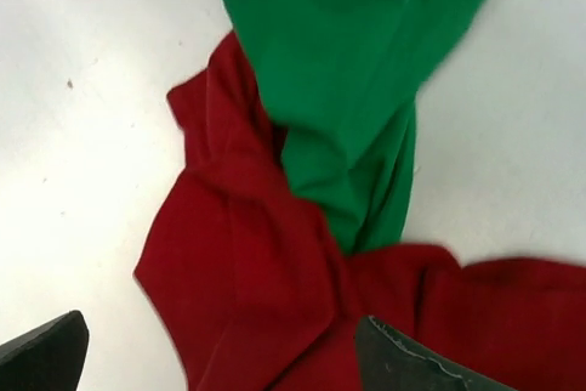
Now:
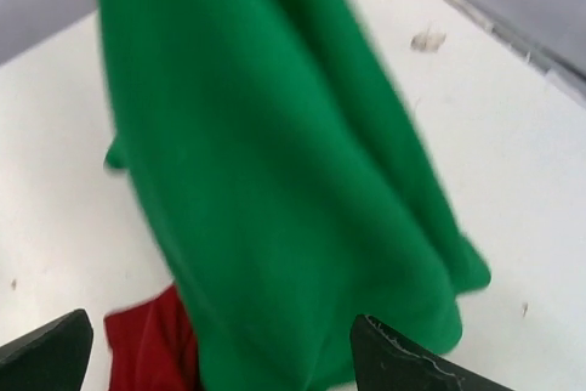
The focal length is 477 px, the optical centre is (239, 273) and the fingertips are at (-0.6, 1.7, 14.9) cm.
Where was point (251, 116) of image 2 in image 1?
out of view
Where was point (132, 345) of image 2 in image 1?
[199, 114]
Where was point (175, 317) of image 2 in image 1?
[235, 70]
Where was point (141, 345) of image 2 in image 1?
[207, 111]
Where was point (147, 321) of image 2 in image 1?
[207, 85]
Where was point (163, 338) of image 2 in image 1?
[227, 96]
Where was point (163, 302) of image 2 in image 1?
[219, 59]
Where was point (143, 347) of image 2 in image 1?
[209, 112]
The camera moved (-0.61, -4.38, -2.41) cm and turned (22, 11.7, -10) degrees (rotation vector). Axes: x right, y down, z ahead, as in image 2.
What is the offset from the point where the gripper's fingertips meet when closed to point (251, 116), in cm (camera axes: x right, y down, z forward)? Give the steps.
In image 1: out of view, so can't triangulate
Estimated depth ≈ 14.5 cm
Right of the camera = (x - centre x) * depth / focal length = (251 - 239) * 14.5 / 477 = 0.4 cm
Down from the camera = (y - centre y) * depth / focal length = (116 - 273) * 14.5 / 477 = -4.8 cm
From the fingertips = (right, down, depth) - fingertips = (0.4, -4.8, 14.5) - (-0.6, 1.7, 14.9) = (1.0, -6.5, -0.4) cm
Between the fingers? no
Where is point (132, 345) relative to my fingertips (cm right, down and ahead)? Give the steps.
In image 1: (199, 114)
Lens distortion: small
Corrected for the turn = (199, 114) rotated by (-22, -11.7, 10) degrees = (114, 287)
Parallax in y = 287 - 345 = -58 px
Pixels from centre = 287 - 273 = 14 px
Depth = (focal length * move down - pixels from centre * move ahead) / parallax = (477 * (-4.38) - 14 * (-2.41)) / (-58) = (-2089.26 - (-33.74)) / (-58) = -2055.52 / (-58) = 35.4 cm
Right of the camera = (x - centre x) * depth / focal length = (132 - 239) * 35.4 / 477 = -7.9 cm
Down from the camera = (y - centre y) * depth / focal length = (345 - 273) * 35.4 / 477 = 5.3 cm
From the fingertips = (right, down, depth) - fingertips = (-7.9, 5.3, 35.4) - (-0.6, 1.7, 14.9) = (-7.3, 3.6, 20.5) cm
Between the fingers? no
